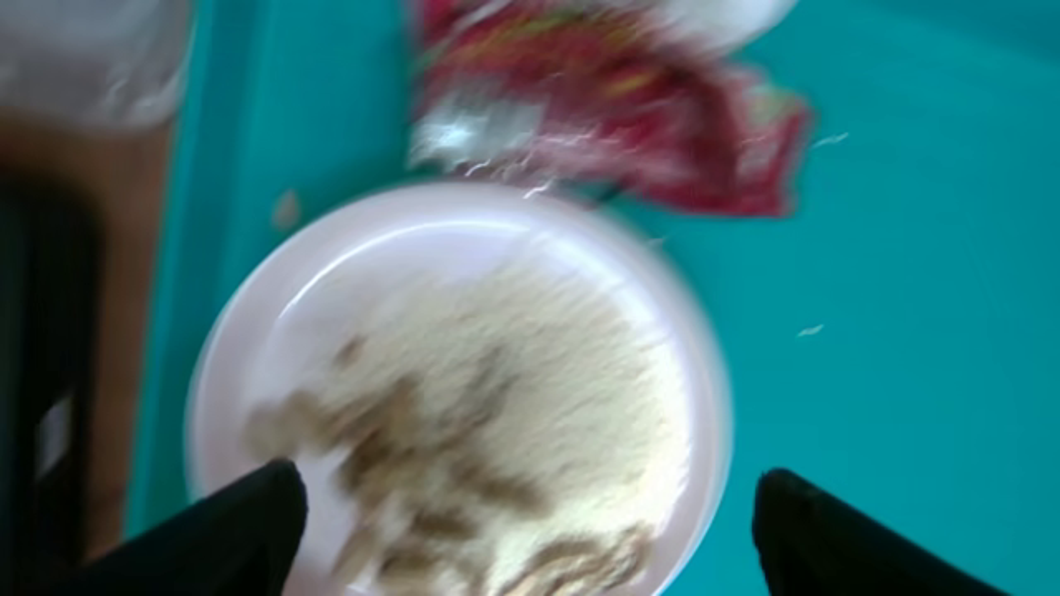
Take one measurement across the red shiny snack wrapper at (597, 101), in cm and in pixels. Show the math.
Real size ≈ 12.2 cm
Endpoints: (423, 72), (802, 135)
Size in pixels = √((802 - 423)² + (135 - 72)²) = 384 px
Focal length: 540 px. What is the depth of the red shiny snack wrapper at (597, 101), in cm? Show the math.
Distance from the camera = focal length · real size / size in pixels = 540 · 12.2 / 384 = 17.2 cm
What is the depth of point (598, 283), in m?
0.189
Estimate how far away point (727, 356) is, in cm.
21.2
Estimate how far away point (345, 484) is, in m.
0.204
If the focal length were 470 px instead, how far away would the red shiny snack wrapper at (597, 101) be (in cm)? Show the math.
Distance from the camera = focal length · real size / size in pixels = 470 · 12.2 / 384 = 14.9 cm
